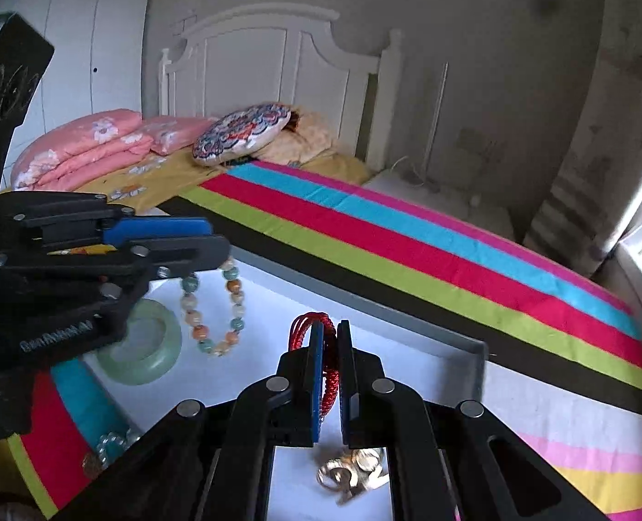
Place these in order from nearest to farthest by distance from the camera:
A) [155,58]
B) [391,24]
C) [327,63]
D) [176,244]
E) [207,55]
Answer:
1. [176,244]
2. [391,24]
3. [327,63]
4. [207,55]
5. [155,58]

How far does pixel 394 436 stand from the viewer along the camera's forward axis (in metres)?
0.058

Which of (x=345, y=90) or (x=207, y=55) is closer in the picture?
(x=345, y=90)

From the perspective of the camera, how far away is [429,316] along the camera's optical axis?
250mm

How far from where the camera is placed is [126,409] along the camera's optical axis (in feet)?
0.477

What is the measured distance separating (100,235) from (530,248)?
891 millimetres

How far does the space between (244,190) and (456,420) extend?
429mm

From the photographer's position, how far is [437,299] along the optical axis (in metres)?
0.270

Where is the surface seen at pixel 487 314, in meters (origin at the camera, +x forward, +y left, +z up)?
(0.255, -0.172, -0.056)

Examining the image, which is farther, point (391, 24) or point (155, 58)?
point (155, 58)

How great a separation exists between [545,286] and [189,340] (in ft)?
1.404

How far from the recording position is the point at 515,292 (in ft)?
0.944

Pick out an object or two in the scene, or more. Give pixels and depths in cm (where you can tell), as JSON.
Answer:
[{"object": "red cord bracelet", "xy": [331, 335]}, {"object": "striped cloth", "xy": [420, 251], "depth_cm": 33.7}]

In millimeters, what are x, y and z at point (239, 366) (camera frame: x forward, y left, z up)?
(191, 60, -77)

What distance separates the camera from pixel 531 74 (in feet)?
1.967

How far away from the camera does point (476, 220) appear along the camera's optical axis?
2.489ft

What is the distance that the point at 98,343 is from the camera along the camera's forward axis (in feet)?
0.204

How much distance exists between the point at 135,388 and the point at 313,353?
161 millimetres
